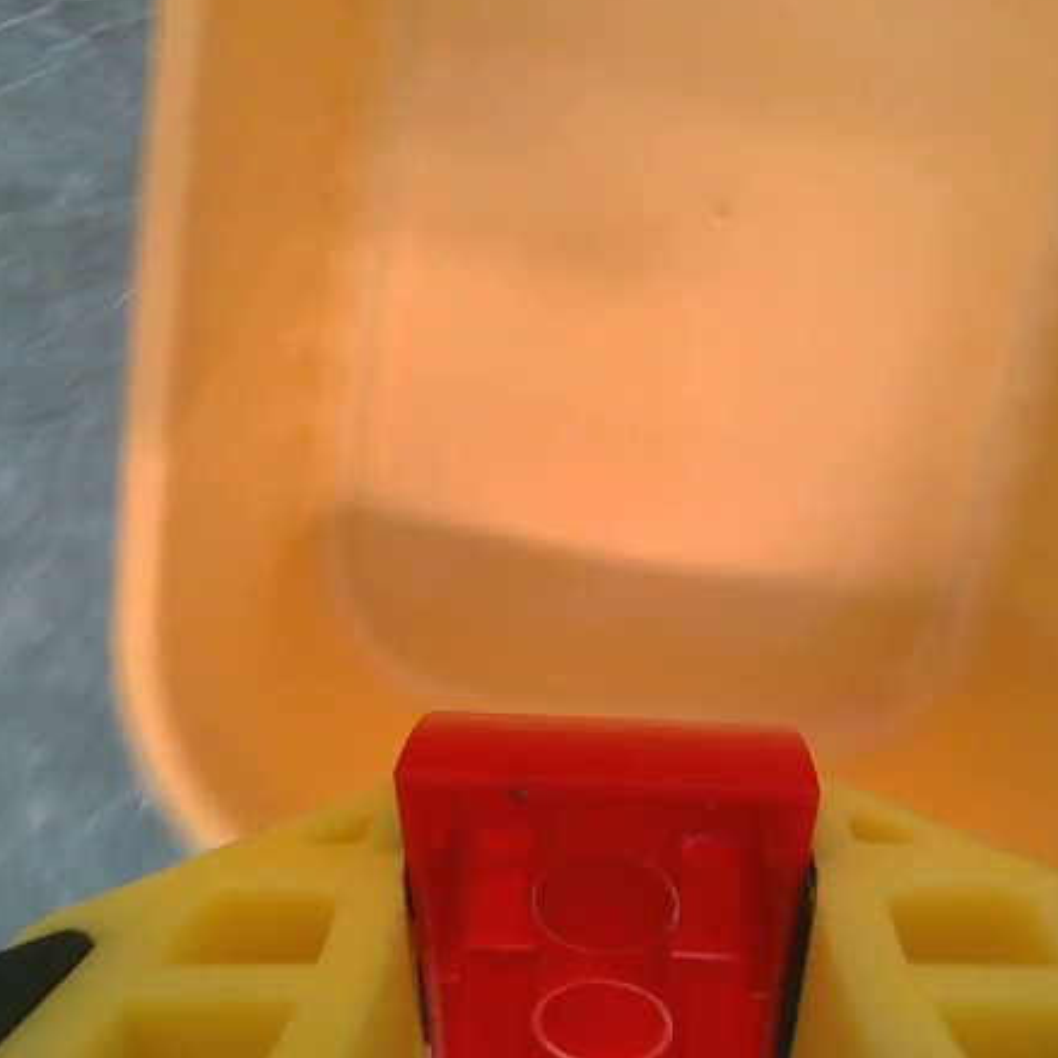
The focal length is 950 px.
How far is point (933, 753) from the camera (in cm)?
19.5
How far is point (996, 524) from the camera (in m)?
0.195
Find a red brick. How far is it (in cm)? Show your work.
Location: (606, 868)
Edges: (406, 886), (810, 886)
Apparent size = 810 - 406 = 404 px
True size: about 3.0 cm
Distance = focal length * true size / apparent size = 950 * 3.0 / 404 = 7.1 cm
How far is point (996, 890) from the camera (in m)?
0.069
